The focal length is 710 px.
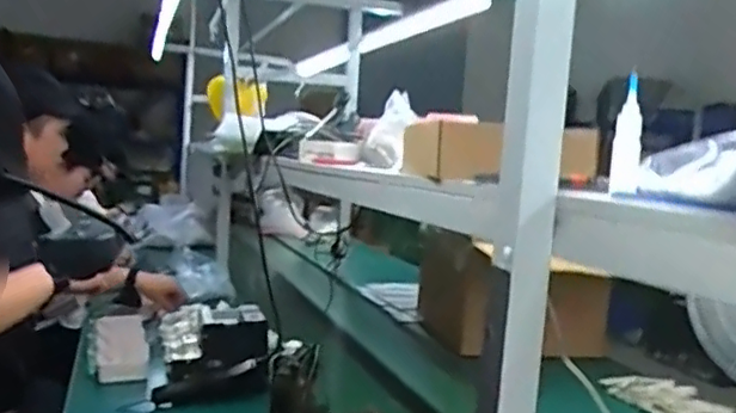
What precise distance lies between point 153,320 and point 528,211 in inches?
50.63

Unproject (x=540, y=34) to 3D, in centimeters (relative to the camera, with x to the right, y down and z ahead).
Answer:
(14.7, -14.7, 60.8)

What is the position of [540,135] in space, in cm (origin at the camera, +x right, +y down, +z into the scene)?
(14.7, -6.0, 60.7)

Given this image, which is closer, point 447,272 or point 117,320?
point 117,320

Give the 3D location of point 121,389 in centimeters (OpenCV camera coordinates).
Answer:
(-47.0, 34.9, 136.0)

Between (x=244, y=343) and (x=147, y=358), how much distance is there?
0.778ft

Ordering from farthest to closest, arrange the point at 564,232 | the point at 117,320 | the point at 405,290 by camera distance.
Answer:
the point at 405,290
the point at 117,320
the point at 564,232

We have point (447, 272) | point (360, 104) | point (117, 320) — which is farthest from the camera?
point (360, 104)

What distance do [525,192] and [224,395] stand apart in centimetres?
84.7

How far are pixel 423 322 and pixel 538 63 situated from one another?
146.1cm

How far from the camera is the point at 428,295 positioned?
192.2 cm

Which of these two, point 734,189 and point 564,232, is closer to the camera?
point 734,189

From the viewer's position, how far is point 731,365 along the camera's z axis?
1.425 metres

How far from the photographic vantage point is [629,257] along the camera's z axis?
2.468 ft

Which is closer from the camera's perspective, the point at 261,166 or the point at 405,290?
the point at 261,166

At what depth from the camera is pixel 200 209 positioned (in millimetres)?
2865

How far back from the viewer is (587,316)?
5.412ft

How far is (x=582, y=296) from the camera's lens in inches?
62.99

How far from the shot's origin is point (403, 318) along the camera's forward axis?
2.053m

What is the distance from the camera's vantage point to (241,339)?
4.440 ft

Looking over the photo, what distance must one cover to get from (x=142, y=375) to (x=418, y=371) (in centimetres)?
85.0

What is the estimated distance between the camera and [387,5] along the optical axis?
2.622 m

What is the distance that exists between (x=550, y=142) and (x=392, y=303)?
1.572m
